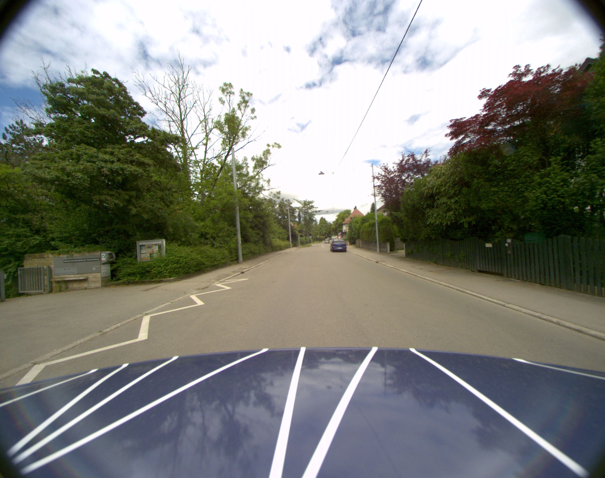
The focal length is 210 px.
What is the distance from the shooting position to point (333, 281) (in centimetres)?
846

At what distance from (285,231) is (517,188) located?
38569 mm

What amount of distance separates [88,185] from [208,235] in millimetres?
8914

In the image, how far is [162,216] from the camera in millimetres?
10095

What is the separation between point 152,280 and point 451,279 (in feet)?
39.8

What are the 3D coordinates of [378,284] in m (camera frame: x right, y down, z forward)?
(2.69, 1.54, 7.70)

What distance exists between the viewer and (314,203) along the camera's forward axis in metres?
54.5

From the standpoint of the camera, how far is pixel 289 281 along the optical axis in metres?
8.76

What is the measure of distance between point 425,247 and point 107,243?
51.6 ft

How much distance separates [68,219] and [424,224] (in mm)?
16922

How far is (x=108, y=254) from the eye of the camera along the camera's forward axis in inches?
370

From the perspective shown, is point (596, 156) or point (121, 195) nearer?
point (596, 156)

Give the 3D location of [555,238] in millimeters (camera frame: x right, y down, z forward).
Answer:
(6865, -75, 5798)

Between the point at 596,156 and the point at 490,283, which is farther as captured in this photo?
the point at 490,283

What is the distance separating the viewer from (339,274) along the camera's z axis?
9991 mm

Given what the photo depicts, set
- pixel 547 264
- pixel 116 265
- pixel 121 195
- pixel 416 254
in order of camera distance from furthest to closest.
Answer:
1. pixel 416 254
2. pixel 116 265
3. pixel 121 195
4. pixel 547 264

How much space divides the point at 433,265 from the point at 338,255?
34.0 feet

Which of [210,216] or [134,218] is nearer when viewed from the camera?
[134,218]

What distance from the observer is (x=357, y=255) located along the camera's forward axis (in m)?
20.1

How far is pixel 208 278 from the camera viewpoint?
10750 millimetres

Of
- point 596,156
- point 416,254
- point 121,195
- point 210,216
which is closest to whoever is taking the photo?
point 596,156

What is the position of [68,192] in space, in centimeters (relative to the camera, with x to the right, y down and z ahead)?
(-933, -192, 842)

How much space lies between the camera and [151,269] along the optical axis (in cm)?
927
